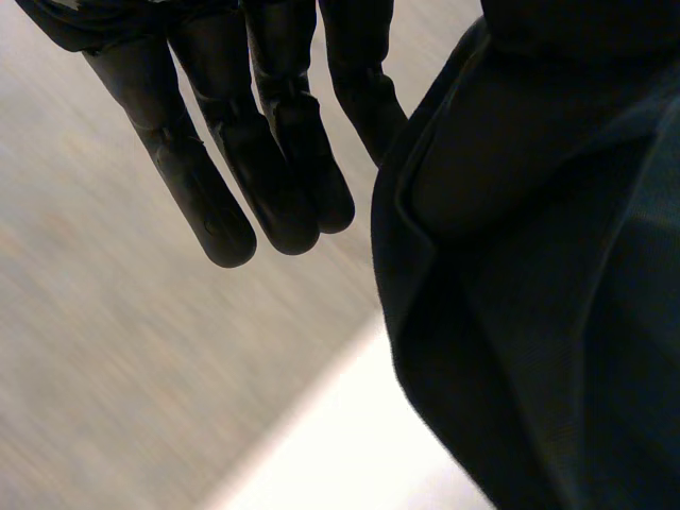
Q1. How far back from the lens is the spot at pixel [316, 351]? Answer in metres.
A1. around 0.627 metres

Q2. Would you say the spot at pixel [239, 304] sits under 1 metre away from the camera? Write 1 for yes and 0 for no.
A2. 1

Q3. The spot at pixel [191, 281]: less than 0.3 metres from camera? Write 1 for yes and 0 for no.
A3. 0

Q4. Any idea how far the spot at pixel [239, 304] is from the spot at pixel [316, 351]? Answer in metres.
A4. around 0.134 metres

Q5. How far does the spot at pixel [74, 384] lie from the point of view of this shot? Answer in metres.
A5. around 0.521 metres

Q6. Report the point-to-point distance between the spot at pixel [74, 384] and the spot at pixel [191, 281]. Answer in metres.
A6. around 0.190 metres

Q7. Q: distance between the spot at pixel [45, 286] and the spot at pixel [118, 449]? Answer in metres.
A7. around 0.228 metres

